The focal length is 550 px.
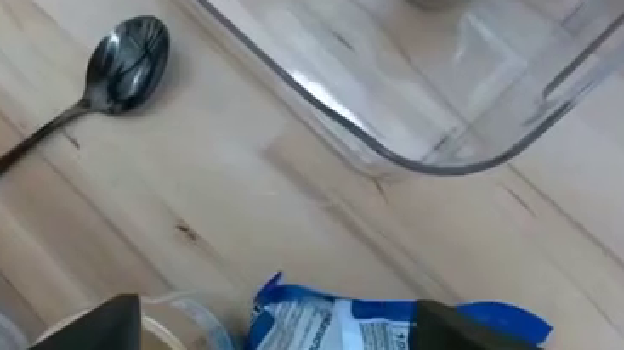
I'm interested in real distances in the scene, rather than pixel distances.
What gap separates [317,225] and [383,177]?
0.038 m

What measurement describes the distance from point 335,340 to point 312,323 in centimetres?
1.1

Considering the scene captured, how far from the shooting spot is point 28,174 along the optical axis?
0.268m

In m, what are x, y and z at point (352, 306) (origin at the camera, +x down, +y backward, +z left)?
(0.054, -0.229, -0.016)

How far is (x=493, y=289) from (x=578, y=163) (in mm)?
68

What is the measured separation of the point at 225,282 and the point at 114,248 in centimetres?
5.8

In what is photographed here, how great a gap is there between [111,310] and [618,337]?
0.793 feet

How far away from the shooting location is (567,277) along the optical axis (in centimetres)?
26.2

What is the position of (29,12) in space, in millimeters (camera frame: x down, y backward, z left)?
(-86, -281, 149)

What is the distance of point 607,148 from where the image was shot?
27.0cm

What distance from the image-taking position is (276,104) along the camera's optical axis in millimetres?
273

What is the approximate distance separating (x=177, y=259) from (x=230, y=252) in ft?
0.086

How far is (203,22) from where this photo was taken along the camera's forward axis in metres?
0.279

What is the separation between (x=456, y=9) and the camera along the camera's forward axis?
11.02 inches

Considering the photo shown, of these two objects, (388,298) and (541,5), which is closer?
(388,298)

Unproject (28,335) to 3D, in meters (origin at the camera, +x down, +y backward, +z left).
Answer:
(0.081, -0.255, 0.143)

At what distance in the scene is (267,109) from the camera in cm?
27.3

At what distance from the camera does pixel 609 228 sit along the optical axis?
26.5cm

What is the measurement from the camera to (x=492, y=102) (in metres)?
0.273
